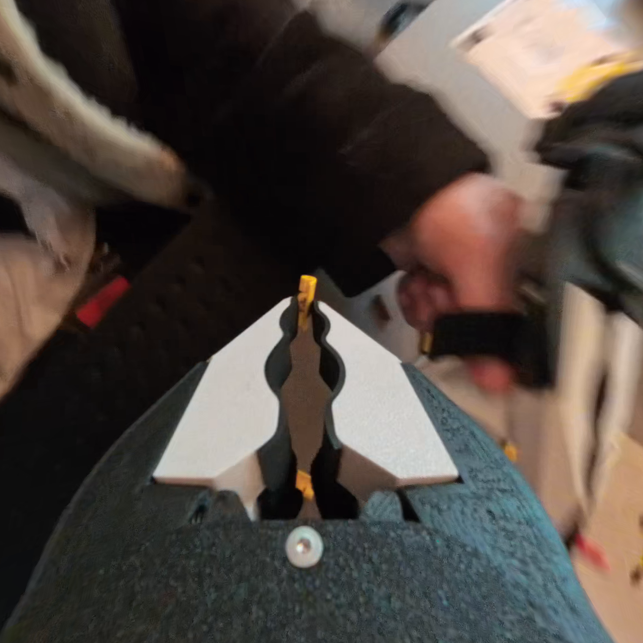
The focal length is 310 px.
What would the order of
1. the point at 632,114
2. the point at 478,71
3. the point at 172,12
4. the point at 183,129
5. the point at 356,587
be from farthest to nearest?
the point at 478,71 > the point at 183,129 > the point at 172,12 > the point at 632,114 > the point at 356,587

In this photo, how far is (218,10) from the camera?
0.565 feet

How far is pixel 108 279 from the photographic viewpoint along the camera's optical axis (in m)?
0.288

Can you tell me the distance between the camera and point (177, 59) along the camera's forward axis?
7.28 inches

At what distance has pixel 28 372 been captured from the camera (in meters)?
0.268

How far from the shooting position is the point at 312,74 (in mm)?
170

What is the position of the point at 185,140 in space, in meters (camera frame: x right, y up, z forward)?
(-0.095, 0.123, 0.214)

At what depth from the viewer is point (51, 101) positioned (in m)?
0.177

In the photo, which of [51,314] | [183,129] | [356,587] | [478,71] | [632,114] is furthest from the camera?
[478,71]

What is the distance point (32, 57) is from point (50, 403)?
0.210 meters

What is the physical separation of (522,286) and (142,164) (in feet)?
0.841

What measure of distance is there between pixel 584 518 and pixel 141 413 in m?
0.257

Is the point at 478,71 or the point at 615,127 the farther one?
the point at 478,71

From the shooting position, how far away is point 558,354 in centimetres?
10.7

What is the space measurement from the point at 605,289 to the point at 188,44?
9.48 inches

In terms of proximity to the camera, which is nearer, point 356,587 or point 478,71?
point 356,587

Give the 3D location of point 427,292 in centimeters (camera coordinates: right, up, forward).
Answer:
(6.0, 1.5, 17.9)

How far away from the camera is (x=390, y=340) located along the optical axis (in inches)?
10.29

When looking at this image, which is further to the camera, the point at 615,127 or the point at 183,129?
the point at 183,129

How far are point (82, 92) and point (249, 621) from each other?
0.267m

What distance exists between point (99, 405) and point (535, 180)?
410 millimetres

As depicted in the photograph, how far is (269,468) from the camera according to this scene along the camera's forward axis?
6.9 cm

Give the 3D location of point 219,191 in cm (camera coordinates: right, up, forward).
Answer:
(-8.0, 9.9, 24.0)
